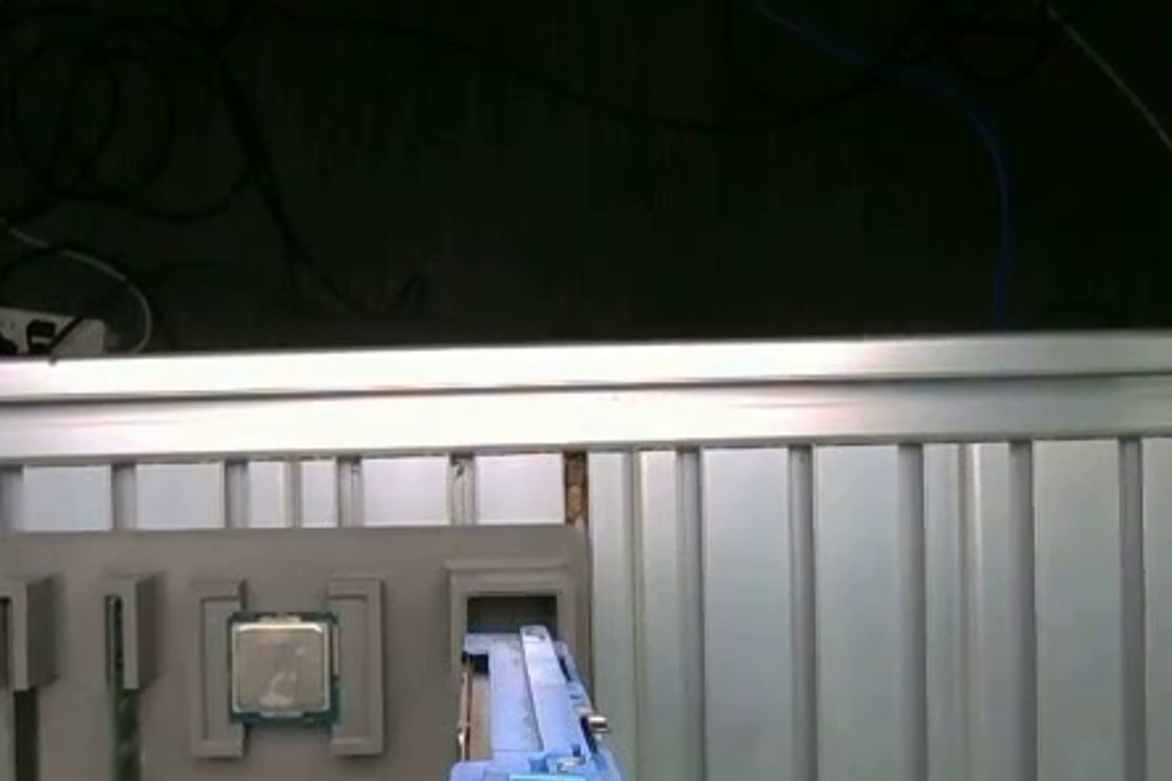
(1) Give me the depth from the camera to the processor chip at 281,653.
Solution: 0.347 meters
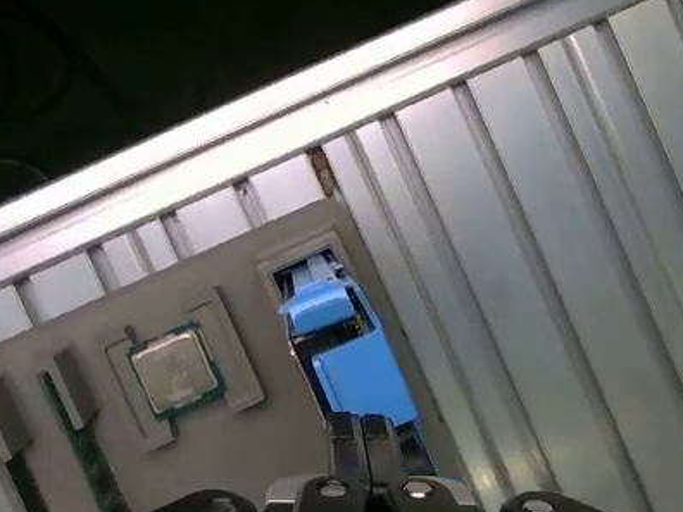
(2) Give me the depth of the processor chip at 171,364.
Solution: 0.318 meters
